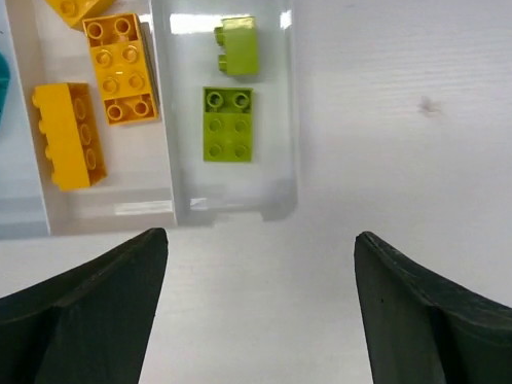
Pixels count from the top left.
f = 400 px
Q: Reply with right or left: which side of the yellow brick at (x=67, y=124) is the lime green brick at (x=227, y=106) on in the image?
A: Right.
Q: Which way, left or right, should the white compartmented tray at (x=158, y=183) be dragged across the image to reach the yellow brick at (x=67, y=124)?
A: Left.
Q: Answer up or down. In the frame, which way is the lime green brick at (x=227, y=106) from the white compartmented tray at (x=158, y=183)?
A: Up.
